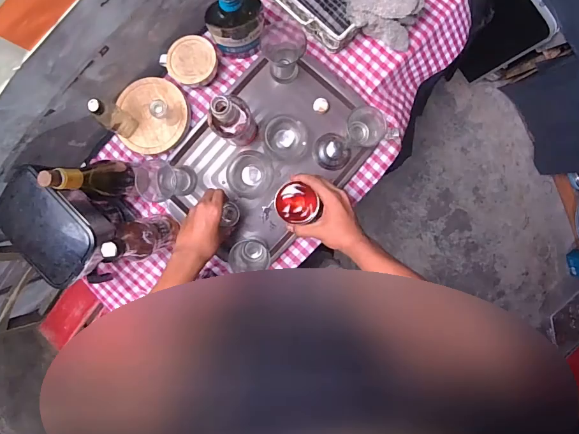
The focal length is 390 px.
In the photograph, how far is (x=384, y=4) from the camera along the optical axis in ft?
1.990

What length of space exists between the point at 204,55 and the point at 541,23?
1.057 m

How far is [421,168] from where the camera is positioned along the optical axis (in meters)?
1.569

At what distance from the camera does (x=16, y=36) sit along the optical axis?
364 millimetres

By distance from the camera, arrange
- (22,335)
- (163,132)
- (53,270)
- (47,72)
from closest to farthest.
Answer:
1. (47,72)
2. (53,270)
3. (163,132)
4. (22,335)

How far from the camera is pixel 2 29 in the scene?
1.100ft

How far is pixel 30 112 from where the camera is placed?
0.519 meters

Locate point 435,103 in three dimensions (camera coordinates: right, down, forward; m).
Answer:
(0.623, -0.452, 1.522)

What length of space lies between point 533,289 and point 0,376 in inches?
106.08

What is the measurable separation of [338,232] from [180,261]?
0.853ft

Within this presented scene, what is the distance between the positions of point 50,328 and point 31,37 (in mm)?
1047

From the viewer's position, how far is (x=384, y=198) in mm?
1547

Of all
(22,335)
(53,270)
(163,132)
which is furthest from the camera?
(22,335)

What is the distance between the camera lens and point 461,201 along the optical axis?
5.199 ft

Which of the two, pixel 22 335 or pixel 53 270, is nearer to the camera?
pixel 53 270

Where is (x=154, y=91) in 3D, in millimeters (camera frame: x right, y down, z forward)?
(-274, -249, 733)

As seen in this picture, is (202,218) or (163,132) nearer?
(202,218)

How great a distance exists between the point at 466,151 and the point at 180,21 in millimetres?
1334

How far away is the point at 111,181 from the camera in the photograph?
2.138 ft

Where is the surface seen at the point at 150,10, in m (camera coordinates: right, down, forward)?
(-0.237, -0.346, 0.569)

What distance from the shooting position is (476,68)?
1.400 meters

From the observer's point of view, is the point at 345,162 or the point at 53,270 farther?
the point at 345,162

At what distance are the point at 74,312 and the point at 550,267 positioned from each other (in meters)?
2.062
